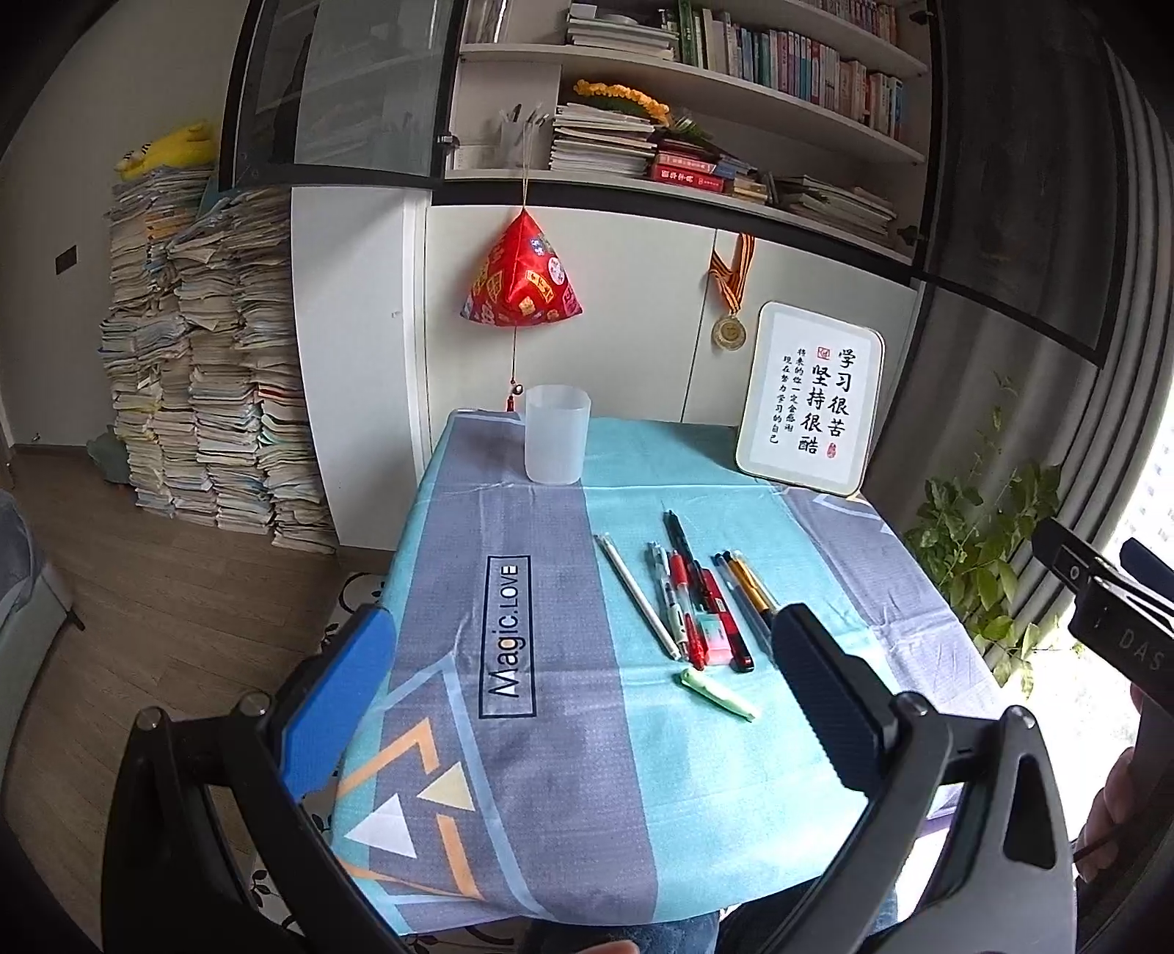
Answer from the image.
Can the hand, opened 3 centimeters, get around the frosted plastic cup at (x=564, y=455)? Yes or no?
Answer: No
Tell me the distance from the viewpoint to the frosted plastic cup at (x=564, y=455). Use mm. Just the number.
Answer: 493
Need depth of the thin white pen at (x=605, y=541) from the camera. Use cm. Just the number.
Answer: 43.4
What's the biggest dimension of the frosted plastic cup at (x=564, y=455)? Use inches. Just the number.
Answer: 4.6
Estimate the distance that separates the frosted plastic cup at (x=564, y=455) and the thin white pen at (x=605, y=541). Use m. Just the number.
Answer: 0.114
